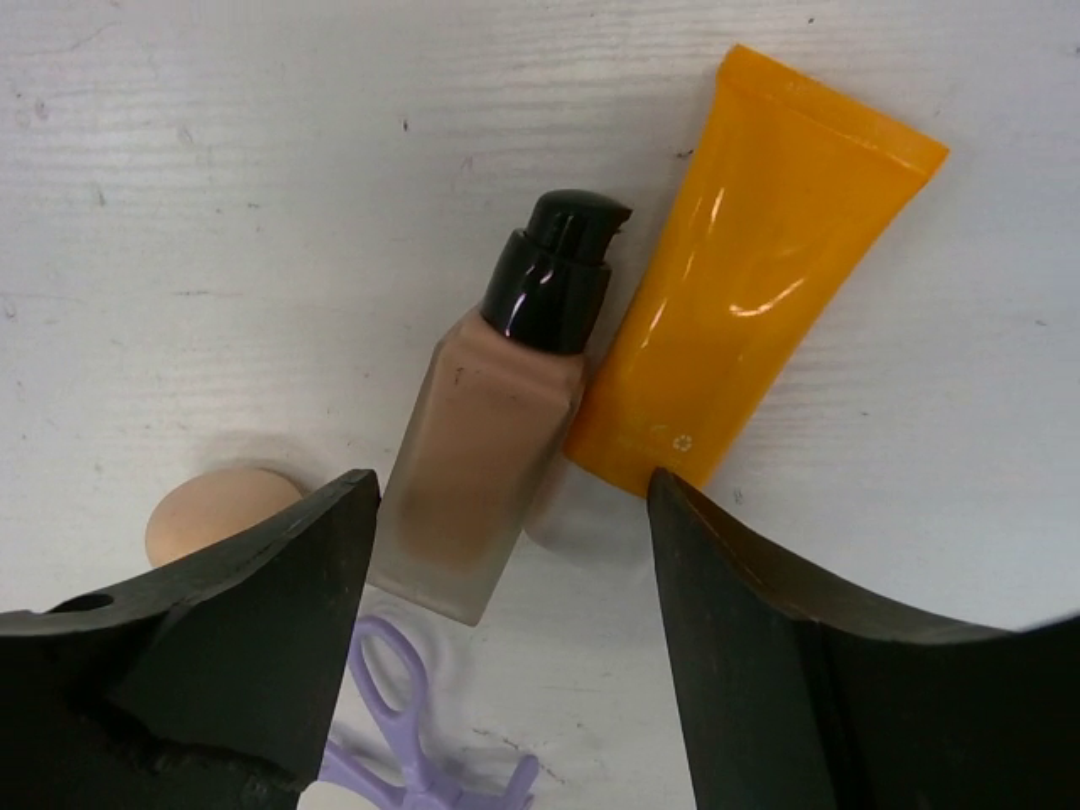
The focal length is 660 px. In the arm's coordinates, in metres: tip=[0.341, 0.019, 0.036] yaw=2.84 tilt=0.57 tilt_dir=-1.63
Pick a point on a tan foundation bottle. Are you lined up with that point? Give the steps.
Tan foundation bottle: pixel (490, 490)
Going straight down, the gripper lands at: (512, 488)
Offset right in the image ~ -0.003 m
Offset up in the image ~ 0.003 m
Image right, in the arm's axes = (cos(yaw), sin(yaw)) = (cos(2.84), sin(2.84)) = (-0.955, 0.297)
Image up, in the arm's axes = (-sin(yaw), cos(yaw)) = (-0.297, -0.955)
Move = offset right * image right + offset up * image up = -0.003 * (-0.955, 0.297) + 0.003 * (-0.297, -0.955) = (0.002, -0.004) m
New position = tip + move = (0.341, 0.019) + (0.002, -0.004) = (0.343, 0.015) m
Length of the move = sqrt(0.002**2 + (-0.004)**2) = 0.004 m
Lined up (within 0.02 m)? 0.004 < 0.02, so yes
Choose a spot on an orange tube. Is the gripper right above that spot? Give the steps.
Orange tube: pixel (760, 287)
Going straight down, the gripper lands at: (512, 488)
Offset right in the image ~ 0.049 m
Offset up in the image ~ 0.047 m
Image right, in the arm's axes = (cos(yaw), sin(yaw)) = (cos(2.84), sin(2.84)) = (-0.955, 0.297)
Image up, in the arm's axes = (-sin(yaw), cos(yaw)) = (-0.297, -0.955)
Move = offset right * image right + offset up * image up = 0.049 * (-0.955, 0.297) + 0.047 * (-0.297, -0.955) = (-0.061, -0.030) m
New position = tip + move = (0.341, 0.019) + (-0.061, -0.030) = (0.280, -0.011) m
Length of the move = sqrt((-0.061)**2 + (-0.030)**2) = 0.068 m
Lined up (within 0.02 m)? 0.068 >= 0.02, so no
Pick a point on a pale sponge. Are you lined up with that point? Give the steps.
Pale sponge: pixel (211, 515)
Going straight down, the gripper lands at: (512, 488)
Offset right in the image ~ -0.075 m
Offset up in the image ~ -0.012 m
Image right, in the arm's axes = (cos(yaw), sin(yaw)) = (cos(2.84), sin(2.84)) = (-0.955, 0.297)
Image up, in the arm's axes = (-sin(yaw), cos(yaw)) = (-0.297, -0.955)
Move = offset right * image right + offset up * image up = -0.075 * (-0.955, 0.297) + (-0.012) * (-0.297, -0.955) = (0.075, -0.011) m
New position = tip + move = (0.341, 0.019) + (0.075, -0.011) = (0.416, 0.008) m
Length of the move = sqrt(0.075**2 + (-0.011)**2) = 0.076 m
Lined up (within 0.02 m)? 0.076 >= 0.02, so no
